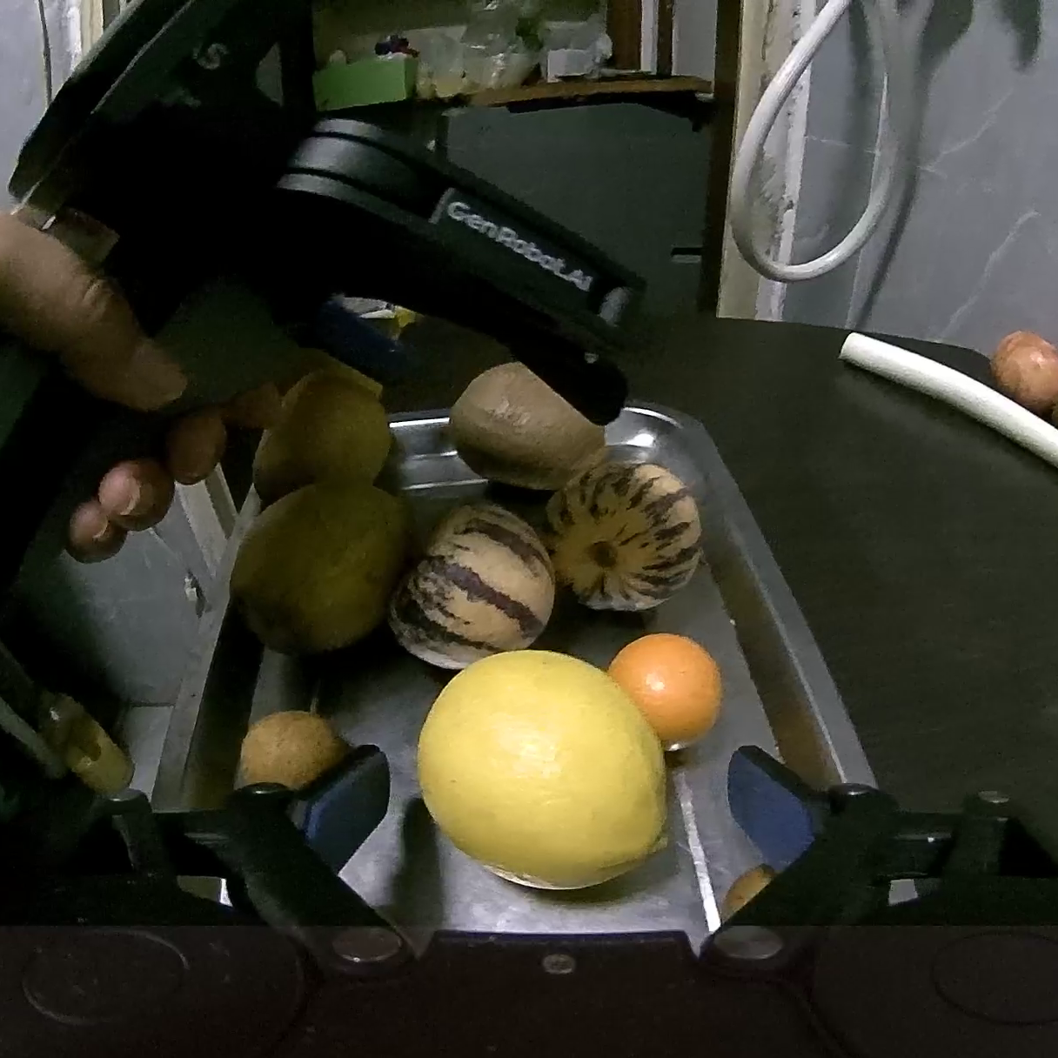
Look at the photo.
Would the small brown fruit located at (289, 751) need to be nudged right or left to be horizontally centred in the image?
Right
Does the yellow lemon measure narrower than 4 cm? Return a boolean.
False
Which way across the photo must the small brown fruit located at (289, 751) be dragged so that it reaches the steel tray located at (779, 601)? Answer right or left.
Right
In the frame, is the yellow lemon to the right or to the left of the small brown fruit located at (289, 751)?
Right
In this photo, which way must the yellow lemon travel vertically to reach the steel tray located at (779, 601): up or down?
Up
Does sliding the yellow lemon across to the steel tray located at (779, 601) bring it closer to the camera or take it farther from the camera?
Farther
